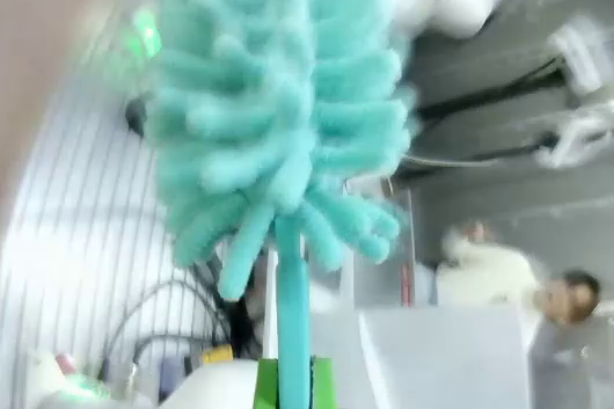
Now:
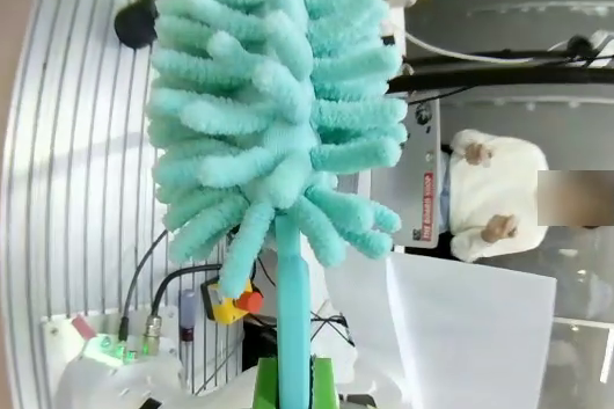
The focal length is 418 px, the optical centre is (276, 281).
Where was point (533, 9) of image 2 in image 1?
[514, 131]
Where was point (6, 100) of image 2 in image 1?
[29, 149]
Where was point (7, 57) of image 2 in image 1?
[35, 116]
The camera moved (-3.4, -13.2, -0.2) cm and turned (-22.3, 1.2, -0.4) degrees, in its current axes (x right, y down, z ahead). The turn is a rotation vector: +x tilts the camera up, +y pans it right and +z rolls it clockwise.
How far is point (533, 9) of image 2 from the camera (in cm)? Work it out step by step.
Same point in image 1: (514, 131)
Lens distortion: too large to triangulate
Estimated depth ≈ 177.6 cm
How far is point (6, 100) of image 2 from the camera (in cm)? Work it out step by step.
Same point in image 1: (29, 149)
Lens distortion: too large to triangulate
Estimated depth ≈ 33.9 cm
